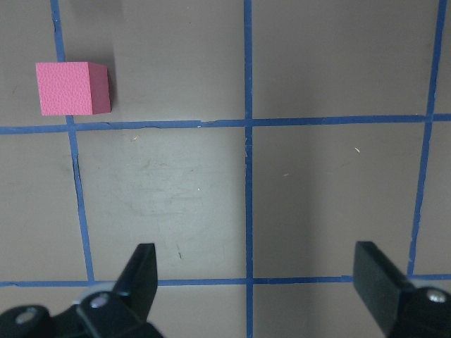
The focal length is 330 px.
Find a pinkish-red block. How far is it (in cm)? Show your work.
Pixel: (72, 87)
Edges: (72, 62), (73, 114)
Apparent size = √((73 - 72)² + (114 - 62)²) = 52 px
True size ≈ 5.8 cm
Depth = focal length × true size / apparent size = 330 × 5.8 / 52 = 36.8 cm
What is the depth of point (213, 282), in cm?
49.8
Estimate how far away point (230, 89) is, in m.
0.430
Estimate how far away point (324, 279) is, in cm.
49.5
